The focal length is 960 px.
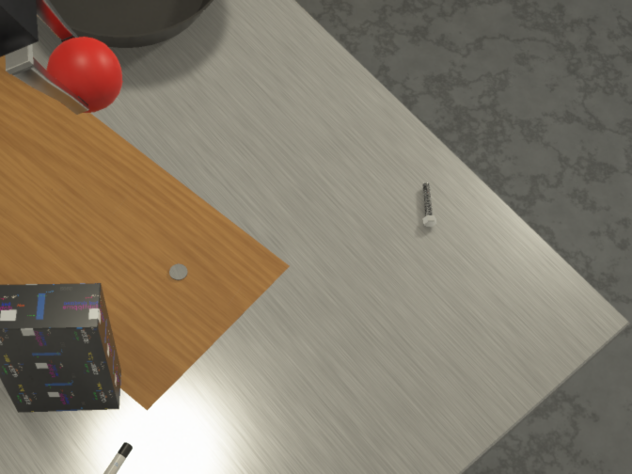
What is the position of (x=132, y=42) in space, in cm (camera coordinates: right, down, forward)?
(-20.5, -21.7, 108.4)

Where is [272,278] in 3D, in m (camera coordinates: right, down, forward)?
(-0.044, 0.042, 0.973)

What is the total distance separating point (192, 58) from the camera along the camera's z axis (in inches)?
43.58

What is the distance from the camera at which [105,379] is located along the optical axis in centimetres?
82.7

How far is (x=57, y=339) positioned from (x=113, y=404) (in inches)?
5.81

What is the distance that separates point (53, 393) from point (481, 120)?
1.523 meters

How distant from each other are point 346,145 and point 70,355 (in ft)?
1.364

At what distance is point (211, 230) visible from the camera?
99.5 cm

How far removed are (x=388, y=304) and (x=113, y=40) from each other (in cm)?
42.5

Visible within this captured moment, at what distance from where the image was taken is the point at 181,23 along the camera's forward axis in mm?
1073

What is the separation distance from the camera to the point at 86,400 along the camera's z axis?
0.866 m

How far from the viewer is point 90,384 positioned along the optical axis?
0.834 m

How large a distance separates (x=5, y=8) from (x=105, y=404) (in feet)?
1.229

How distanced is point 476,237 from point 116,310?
379 millimetres

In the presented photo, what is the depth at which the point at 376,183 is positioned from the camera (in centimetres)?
104.2

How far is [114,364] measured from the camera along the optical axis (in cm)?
84.9

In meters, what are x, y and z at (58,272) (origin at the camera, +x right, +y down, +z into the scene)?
(-0.253, 0.035, 0.957)

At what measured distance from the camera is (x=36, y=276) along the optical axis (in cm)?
95.2
